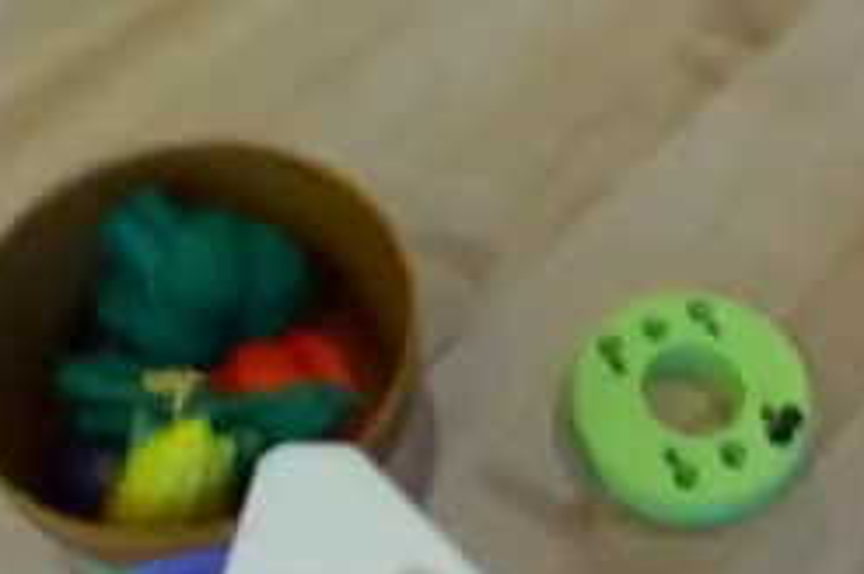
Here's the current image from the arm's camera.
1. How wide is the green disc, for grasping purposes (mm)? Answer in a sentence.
That'd be about 86 millimetres.
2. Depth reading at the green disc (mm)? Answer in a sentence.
The green disc sits about 452 millimetres away.
